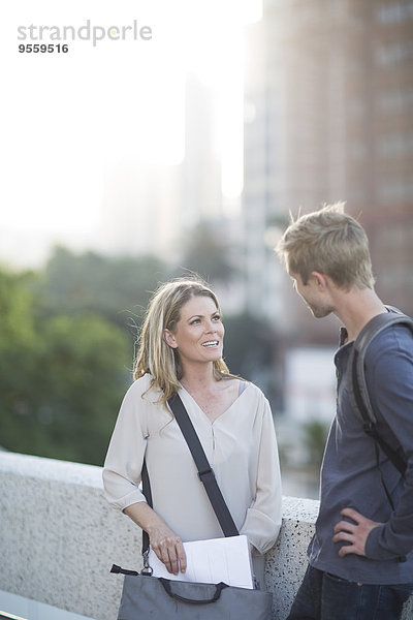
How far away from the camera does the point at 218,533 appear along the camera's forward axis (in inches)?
90.2

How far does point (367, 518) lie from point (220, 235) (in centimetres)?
7746

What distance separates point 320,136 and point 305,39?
10.9m

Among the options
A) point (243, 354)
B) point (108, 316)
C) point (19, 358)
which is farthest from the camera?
point (243, 354)

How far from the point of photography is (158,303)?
243 centimetres

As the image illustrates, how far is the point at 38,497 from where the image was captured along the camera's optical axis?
3.19m

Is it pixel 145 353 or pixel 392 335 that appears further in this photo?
pixel 145 353

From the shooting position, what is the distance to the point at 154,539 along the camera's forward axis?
2230 mm

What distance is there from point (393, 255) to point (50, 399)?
4640cm

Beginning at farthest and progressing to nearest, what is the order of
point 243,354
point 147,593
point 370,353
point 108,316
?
point 243,354
point 108,316
point 147,593
point 370,353

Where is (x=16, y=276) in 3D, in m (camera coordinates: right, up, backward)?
(-8.04, 1.42, -30.83)

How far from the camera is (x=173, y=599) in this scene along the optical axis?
2117 millimetres

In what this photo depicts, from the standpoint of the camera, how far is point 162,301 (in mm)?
2418

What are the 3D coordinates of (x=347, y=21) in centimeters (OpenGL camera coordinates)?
(1441, 2951, -7469)

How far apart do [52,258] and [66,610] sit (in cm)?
5831

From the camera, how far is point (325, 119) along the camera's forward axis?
245ft

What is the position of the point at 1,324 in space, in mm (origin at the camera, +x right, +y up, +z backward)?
(-8541, -624, -30438)

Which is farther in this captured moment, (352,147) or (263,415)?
(352,147)

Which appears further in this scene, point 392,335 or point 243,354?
point 243,354

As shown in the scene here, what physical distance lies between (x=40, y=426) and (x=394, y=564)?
1203 inches

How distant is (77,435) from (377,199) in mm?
48672

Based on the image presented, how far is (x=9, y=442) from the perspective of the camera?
97.0ft

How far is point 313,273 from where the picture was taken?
1.78 metres
